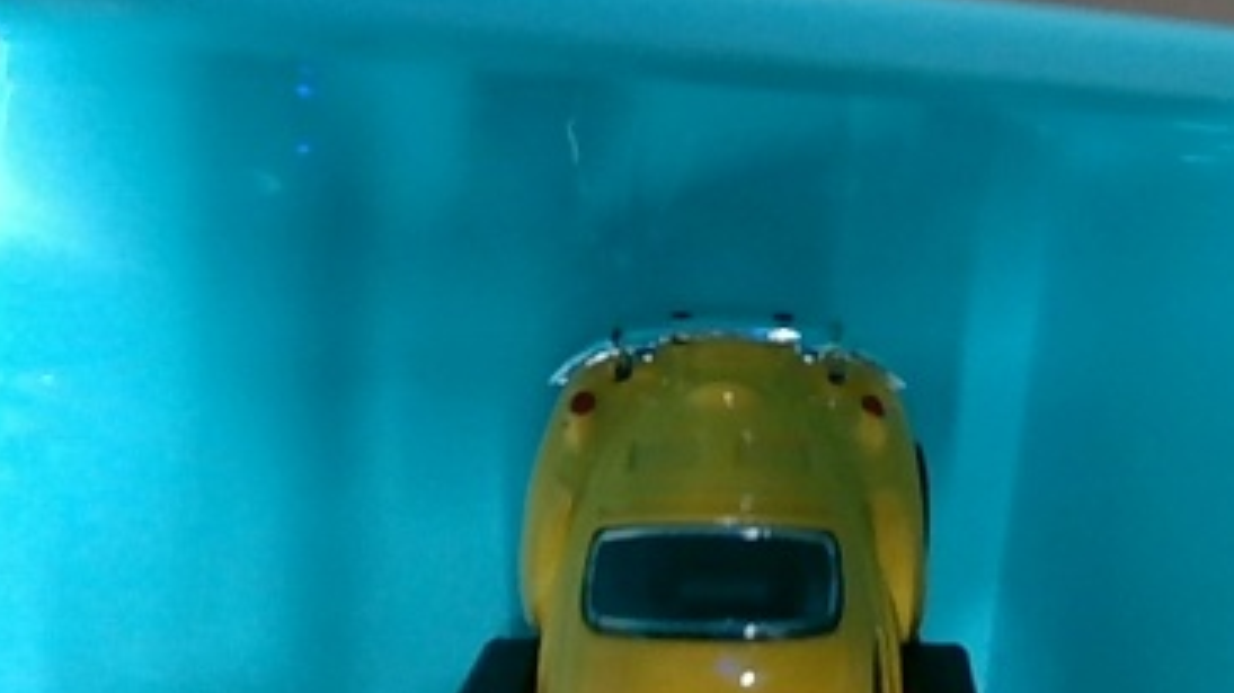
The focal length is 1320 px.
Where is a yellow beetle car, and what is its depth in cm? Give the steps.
Pixel: (731, 502)
Endpoints: (542, 669), (900, 669)
Span in the image = 900 − 542 = 358 px
True span ≈ 3.6 cm
Distance = focal length × true span ÷ span in the image = 1320 × 3.6 ÷ 358 = 13.3 cm
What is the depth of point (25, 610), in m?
0.144
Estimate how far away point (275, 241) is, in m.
0.149
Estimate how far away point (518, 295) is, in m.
0.159
